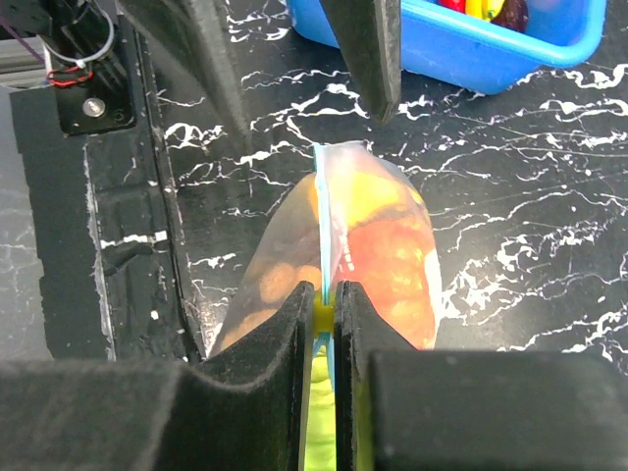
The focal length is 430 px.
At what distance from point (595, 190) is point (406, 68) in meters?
0.252

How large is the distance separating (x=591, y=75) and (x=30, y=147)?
2.010 feet

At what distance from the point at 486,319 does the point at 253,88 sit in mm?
340

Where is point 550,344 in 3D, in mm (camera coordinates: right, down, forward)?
(246, 114, 418)

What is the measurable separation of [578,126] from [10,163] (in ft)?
1.961

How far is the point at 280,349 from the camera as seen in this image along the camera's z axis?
8.8 centimetres

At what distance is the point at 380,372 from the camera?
3.4 centimetres

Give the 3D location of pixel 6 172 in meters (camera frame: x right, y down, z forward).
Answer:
(-0.291, -0.060, 0.428)

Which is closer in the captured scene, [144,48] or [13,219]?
[13,219]

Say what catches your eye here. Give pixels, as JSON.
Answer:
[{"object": "teal zipper", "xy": [323, 216]}]

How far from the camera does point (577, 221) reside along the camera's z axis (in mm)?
443

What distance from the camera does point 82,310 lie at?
1.336 feet

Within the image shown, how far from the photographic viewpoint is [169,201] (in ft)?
1.415

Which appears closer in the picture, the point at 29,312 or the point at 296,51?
the point at 29,312

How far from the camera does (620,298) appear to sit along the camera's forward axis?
430mm

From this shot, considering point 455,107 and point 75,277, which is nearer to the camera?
point 75,277

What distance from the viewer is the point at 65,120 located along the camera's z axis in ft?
1.431

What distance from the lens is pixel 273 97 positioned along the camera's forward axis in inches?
17.85
